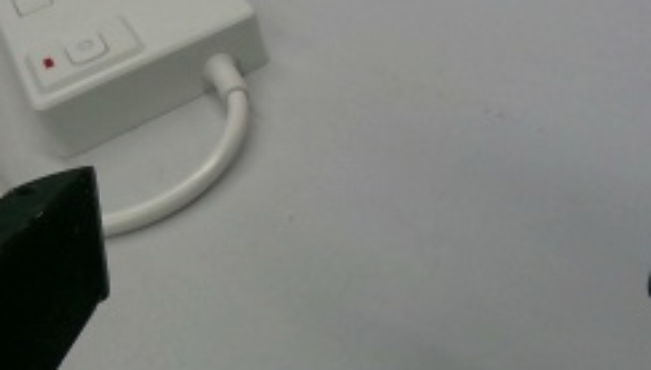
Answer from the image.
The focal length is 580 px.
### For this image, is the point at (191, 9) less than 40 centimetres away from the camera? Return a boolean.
True

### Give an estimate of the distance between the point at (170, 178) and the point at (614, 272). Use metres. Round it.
~0.14 metres

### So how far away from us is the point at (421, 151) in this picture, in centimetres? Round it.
~19 centimetres

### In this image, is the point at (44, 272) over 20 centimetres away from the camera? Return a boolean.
False

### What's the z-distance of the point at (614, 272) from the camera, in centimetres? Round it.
~16 centimetres

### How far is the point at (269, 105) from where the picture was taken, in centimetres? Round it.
~22 centimetres

